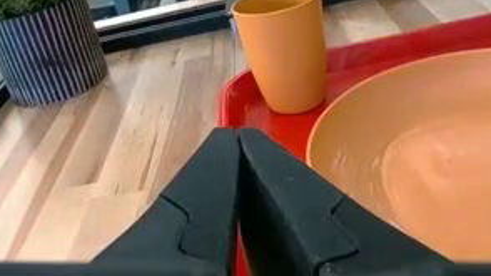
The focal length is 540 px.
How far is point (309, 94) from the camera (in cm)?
48.3
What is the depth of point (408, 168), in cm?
38.1
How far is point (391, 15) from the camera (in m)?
0.653
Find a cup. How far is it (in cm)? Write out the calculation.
Pixel: (283, 46)
Opposite edges: (244, 53), (325, 44)
Apparent span = √((325 − 244)² + (53 − 44)²) = 81 px
Actual span ≈ 7.0 cm
Distance = focal length × actual span ÷ apparent span = 540 × 7.0 ÷ 81 = 46.7 cm
